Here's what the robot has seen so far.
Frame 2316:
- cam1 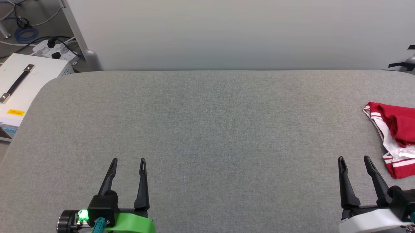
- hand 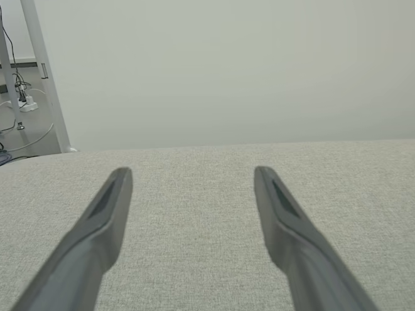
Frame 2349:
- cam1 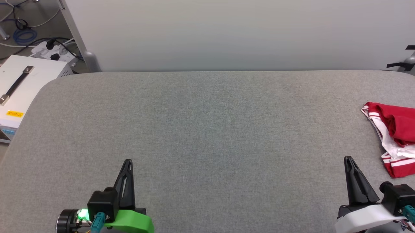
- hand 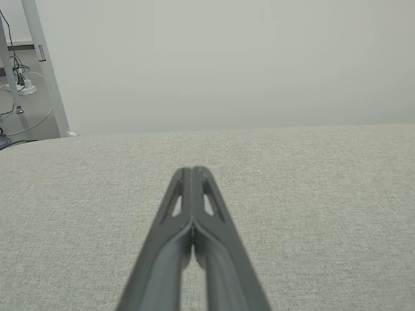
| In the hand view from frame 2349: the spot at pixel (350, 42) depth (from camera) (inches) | 25.7 |
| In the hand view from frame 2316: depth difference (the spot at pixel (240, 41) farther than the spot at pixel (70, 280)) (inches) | 22.8 |
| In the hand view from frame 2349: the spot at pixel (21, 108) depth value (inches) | 60.8 |
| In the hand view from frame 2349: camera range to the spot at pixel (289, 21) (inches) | 24.6 |
